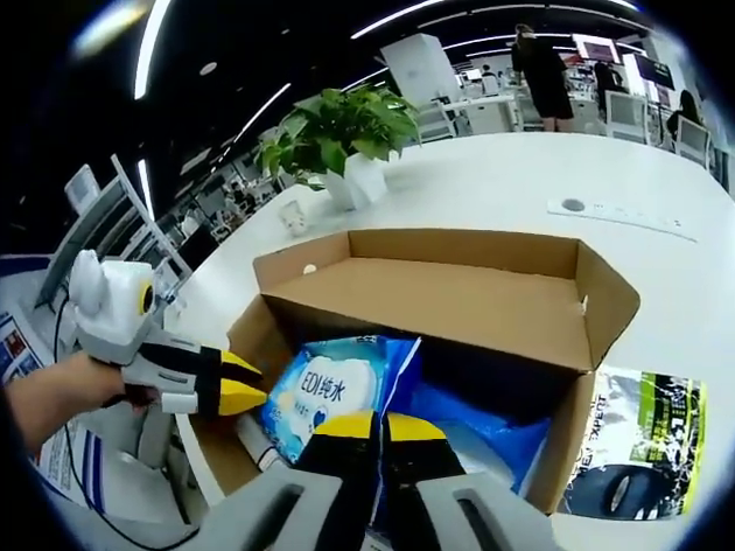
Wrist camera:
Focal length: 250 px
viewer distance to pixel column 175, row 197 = 458 centimetres
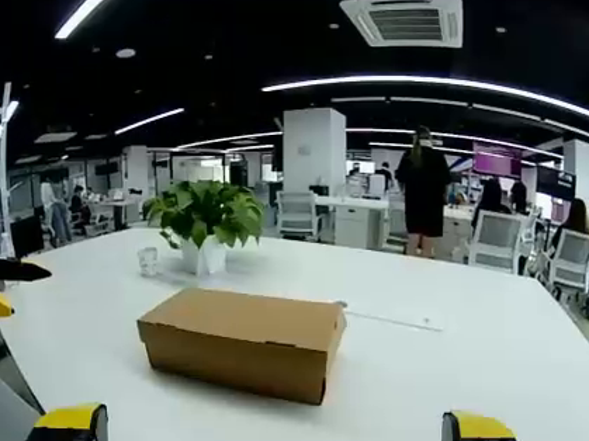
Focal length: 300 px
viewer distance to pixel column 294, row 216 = 357 centimetres
